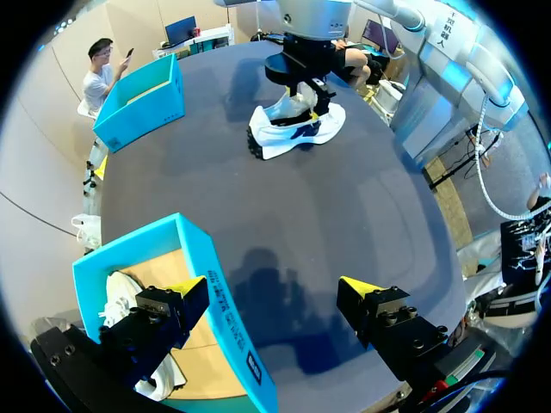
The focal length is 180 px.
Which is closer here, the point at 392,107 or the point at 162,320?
the point at 162,320

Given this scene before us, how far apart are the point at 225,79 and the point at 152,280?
0.71m

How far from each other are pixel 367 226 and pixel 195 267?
354 mm

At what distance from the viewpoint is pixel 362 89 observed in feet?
5.92

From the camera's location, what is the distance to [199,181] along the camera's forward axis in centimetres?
39.7

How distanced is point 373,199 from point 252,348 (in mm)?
425

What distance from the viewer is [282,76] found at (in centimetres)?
22.5

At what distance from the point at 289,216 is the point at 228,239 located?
134 millimetres

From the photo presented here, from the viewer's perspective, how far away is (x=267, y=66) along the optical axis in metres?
0.22

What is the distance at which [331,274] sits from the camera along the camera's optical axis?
13.25 inches

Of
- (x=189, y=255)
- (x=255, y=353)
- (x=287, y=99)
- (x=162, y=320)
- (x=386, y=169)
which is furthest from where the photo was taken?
(x=386, y=169)

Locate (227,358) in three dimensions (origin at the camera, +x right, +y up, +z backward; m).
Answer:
(-0.056, -0.180, -0.162)

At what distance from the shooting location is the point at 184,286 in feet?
0.30

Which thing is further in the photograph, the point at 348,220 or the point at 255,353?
the point at 348,220

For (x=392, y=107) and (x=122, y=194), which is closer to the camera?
(x=122, y=194)

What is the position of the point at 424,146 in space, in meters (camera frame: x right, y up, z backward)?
(0.751, 0.320, -0.637)

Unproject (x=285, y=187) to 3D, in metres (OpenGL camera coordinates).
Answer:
(0.025, 0.052, -0.399)

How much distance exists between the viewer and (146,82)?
0.51 m

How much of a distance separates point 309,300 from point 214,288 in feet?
0.60

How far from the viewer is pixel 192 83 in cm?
55.8

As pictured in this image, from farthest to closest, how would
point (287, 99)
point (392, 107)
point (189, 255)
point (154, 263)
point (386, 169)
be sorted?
point (392, 107) > point (386, 169) > point (287, 99) > point (154, 263) > point (189, 255)

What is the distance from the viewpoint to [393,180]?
1.388 feet

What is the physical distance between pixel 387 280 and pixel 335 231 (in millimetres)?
176
